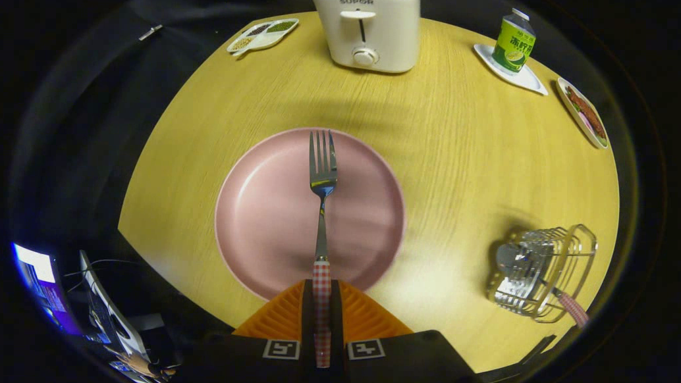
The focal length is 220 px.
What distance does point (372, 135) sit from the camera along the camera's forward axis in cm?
24.1

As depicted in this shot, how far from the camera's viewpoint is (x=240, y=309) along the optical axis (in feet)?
0.664

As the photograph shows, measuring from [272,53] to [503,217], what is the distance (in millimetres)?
484

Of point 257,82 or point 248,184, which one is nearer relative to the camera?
point 248,184

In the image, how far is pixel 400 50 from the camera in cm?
20.8

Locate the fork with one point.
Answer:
(322, 172)

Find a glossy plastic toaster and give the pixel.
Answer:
(367, 24)

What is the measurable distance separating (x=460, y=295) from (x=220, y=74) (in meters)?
0.574

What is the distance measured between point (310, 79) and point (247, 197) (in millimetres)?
220

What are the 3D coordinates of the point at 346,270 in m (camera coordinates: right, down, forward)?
(0.007, 0.088, 0.197)

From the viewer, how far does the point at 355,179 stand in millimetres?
222

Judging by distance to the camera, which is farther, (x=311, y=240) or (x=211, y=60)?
(x=211, y=60)

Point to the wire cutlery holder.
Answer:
[546,271]

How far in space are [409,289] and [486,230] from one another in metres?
0.110

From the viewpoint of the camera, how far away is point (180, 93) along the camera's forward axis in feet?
1.123

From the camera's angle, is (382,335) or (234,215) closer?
(382,335)

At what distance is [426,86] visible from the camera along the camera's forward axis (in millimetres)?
253

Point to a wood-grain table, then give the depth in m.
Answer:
(457, 153), 0.221 m

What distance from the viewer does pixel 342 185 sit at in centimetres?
22.3

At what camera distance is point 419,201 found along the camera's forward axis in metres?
0.212

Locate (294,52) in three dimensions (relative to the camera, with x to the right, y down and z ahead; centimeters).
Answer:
(-8.0, -29.9, 31.6)
